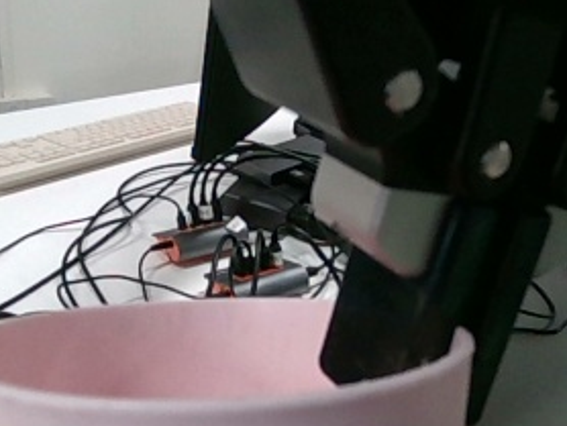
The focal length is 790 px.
depth of the surface at (162, 239)
Answer: 35.9 inches
Which sits further from the lens, the surface at (245, 418) or the surface at (384, 184)?
Answer: the surface at (384, 184)
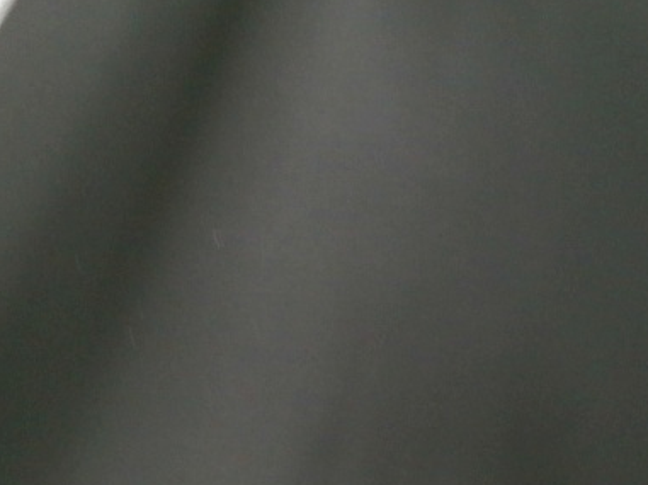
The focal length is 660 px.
depth of the surface at (201, 473)
Answer: 18.6 inches
Which sits further from the lens, the surface at (487, 119) or the surface at (162, 443)?
Answer: the surface at (487, 119)
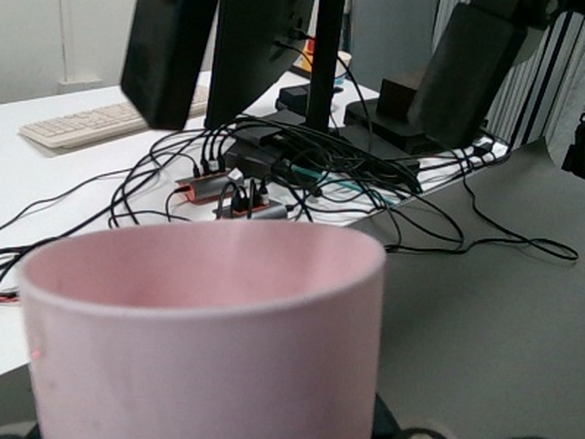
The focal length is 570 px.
depth of the surface at (149, 18)
Answer: 6.3 inches
Which sits further from the lens, the surface at (72, 376) or the surface at (509, 384)?
Answer: the surface at (509, 384)
